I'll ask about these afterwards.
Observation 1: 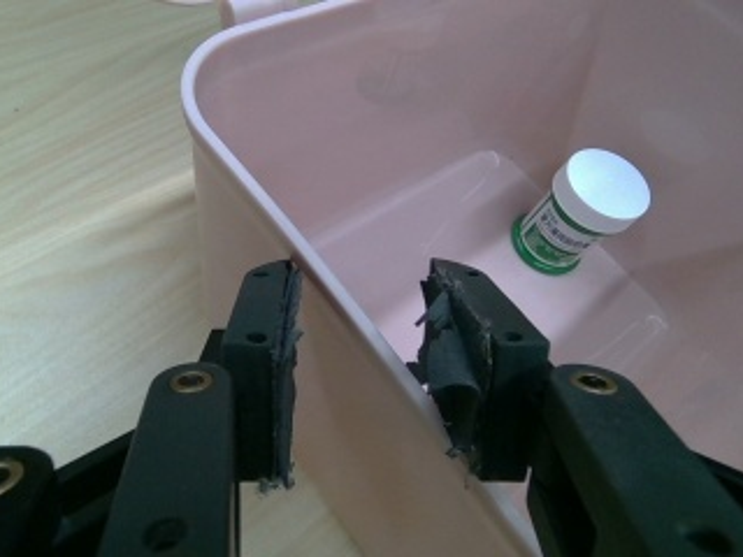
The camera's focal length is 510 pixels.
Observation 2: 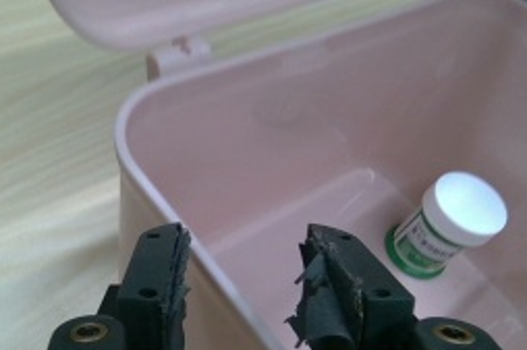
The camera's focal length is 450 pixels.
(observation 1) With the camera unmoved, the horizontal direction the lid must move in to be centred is left.
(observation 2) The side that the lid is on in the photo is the left.
